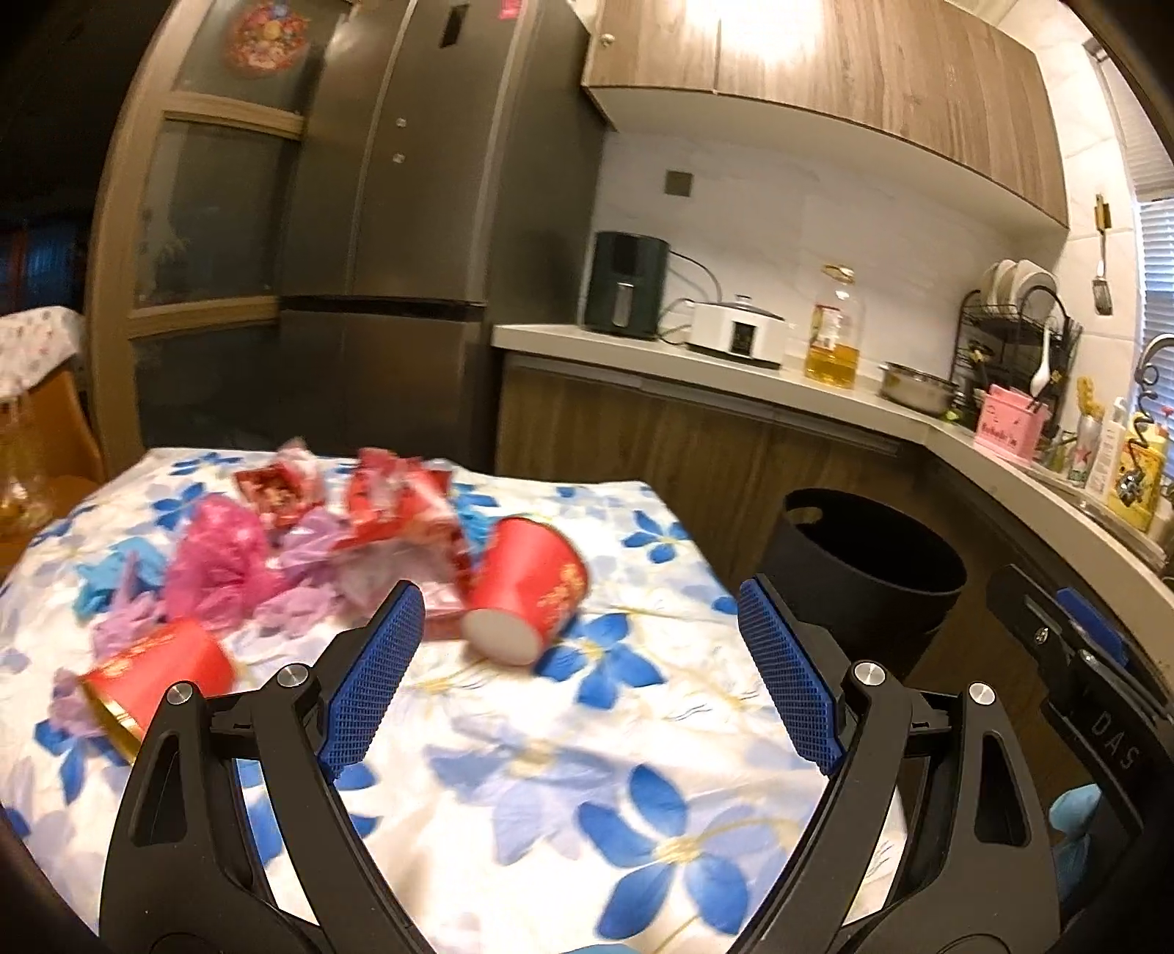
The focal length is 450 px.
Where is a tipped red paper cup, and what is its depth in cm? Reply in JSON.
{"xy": [525, 595], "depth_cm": 25.4}
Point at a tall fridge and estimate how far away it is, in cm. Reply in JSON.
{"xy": [412, 221], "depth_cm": 83.0}
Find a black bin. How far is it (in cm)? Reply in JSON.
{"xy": [866, 580], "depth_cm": 29.3}
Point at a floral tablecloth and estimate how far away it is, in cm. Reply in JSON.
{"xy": [558, 778], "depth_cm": 19.6}
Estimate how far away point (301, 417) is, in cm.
110.8
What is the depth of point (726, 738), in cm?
23.0
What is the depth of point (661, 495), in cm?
98.1
